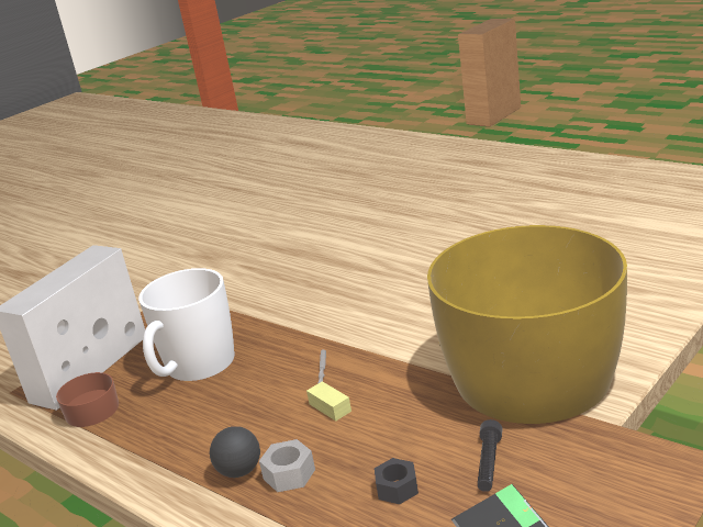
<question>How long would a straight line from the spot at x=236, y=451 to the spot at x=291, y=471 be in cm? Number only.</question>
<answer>5</answer>
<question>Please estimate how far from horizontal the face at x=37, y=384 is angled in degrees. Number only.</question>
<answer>90</answer>
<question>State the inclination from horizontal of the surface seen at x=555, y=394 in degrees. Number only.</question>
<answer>79</answer>
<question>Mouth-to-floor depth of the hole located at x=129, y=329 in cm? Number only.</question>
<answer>1</answer>
